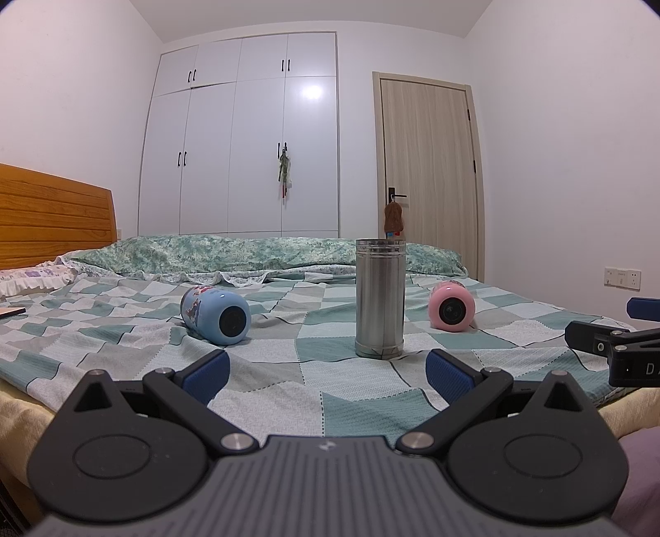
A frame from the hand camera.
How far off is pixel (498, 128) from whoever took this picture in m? 2.01 m
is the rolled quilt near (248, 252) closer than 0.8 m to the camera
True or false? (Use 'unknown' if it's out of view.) false
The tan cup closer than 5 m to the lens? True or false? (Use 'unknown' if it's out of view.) unknown
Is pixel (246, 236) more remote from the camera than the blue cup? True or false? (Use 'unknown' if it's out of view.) true
